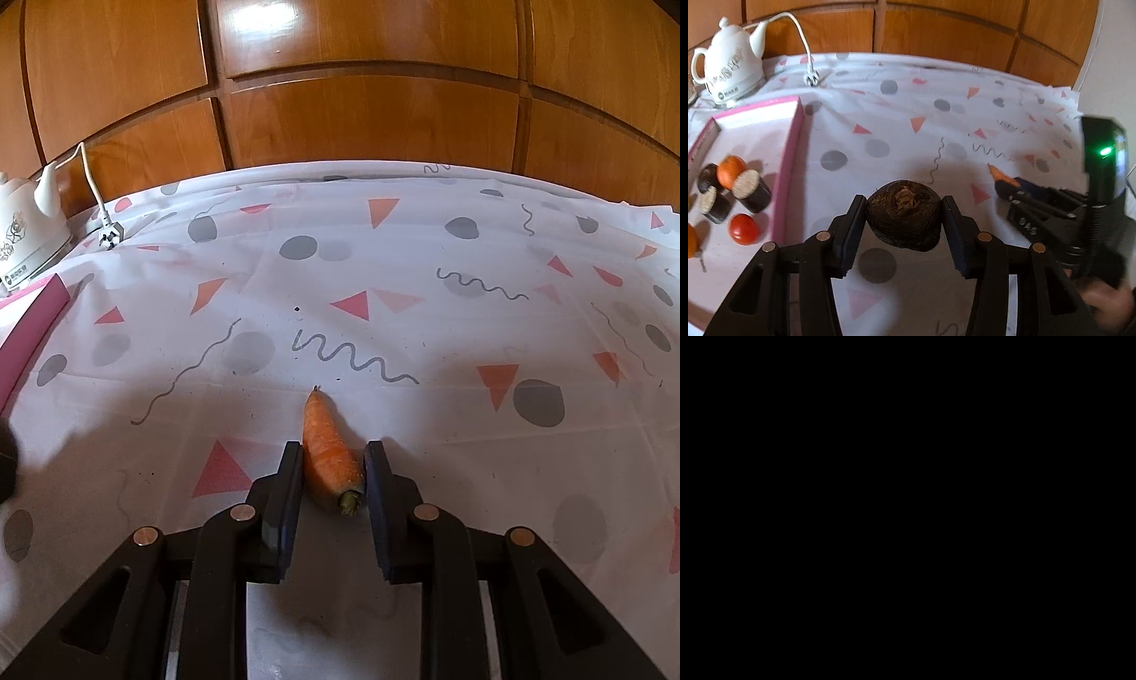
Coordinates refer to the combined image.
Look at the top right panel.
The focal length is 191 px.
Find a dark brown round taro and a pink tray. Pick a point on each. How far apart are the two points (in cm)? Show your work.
Dark brown round taro: pixel (904, 213), depth ≈ 9.9 cm
Pink tray: pixel (788, 155), depth ≈ 17.7 cm
Offset in the image plane ≈ 12.6 cm
Depth offset = 17.7 − 9.9 = 7.8 cm
Distance = √(offset in the image plane² + depth offset²) = √(12.6² + 7.8²) = 14.8 cm
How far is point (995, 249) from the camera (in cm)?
6.5
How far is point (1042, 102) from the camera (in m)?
0.374
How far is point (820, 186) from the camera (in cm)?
17.8
